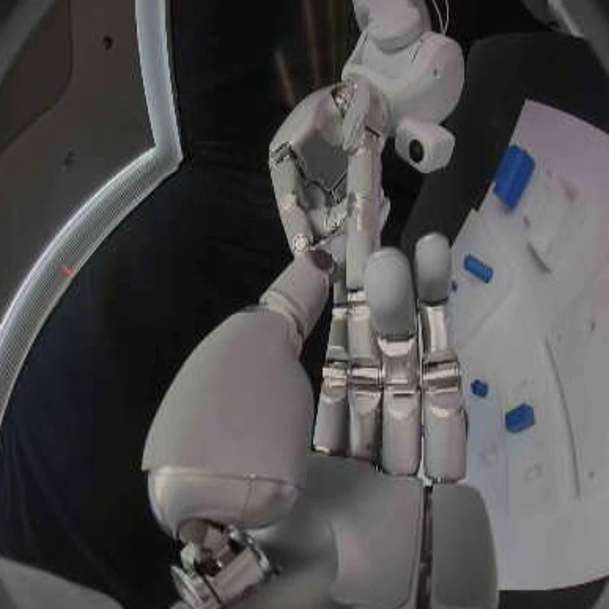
- What is the range offset of pixel (487, 255) behind pixel (493, 391)?
- Around 64 millimeters deeper.
- How far does the camera sit from pixel (488, 238)?
- Roughly 237 millimeters from the viewpoint.
- Is pixel (480, 439) set back farther from the camera than pixel (468, 304)? Write 1 for yes and 0 for no.
- 0
- depth from camera for pixel (483, 453)
- Its depth is about 152 millimeters.
- camera to pixel (477, 406) distance pls
- Roughly 188 millimeters from the viewpoint.
- Pixel (468, 304) is how far from pixel (488, 238)?
- Estimated: 84 millimeters.
